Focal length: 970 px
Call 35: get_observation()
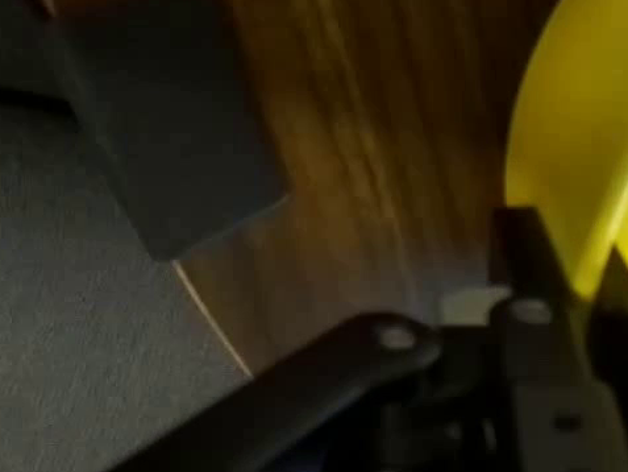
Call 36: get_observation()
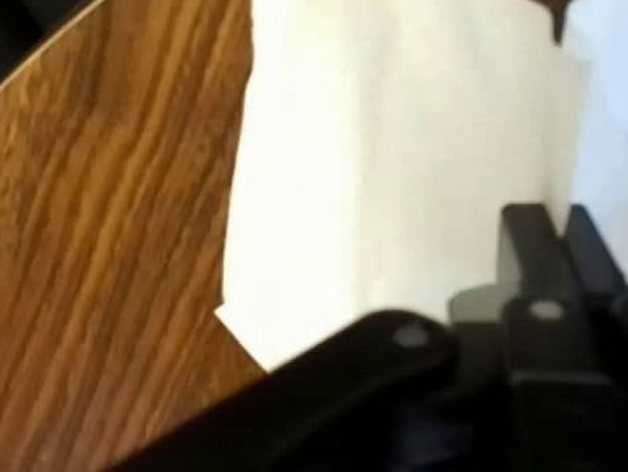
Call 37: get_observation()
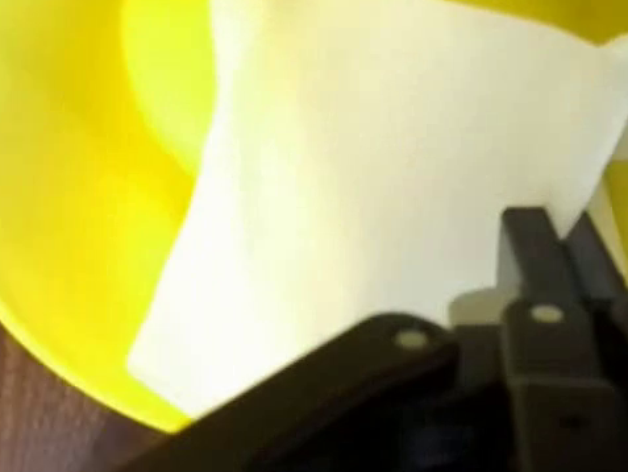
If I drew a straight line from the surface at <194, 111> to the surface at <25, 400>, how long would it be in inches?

5.2

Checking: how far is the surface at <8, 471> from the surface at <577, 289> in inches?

10.6

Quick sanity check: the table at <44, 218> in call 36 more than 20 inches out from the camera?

no

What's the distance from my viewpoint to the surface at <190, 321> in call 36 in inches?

12.0

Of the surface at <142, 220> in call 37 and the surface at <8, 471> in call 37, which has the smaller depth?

surface at <142, 220> in call 37

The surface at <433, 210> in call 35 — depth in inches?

8.0

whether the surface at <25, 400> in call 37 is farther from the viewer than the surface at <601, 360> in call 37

yes

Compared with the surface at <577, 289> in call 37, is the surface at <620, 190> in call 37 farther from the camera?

yes

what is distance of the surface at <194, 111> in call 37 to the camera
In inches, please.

9.8

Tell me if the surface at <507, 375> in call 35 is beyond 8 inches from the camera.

no

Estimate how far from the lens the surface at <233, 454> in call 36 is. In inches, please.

3.9

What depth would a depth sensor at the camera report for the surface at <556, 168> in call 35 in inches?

6.0

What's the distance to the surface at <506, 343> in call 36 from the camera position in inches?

4.7

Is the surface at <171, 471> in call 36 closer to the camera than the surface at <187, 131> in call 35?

yes

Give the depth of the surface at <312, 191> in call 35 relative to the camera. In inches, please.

7.4

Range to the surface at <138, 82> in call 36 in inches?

10.3

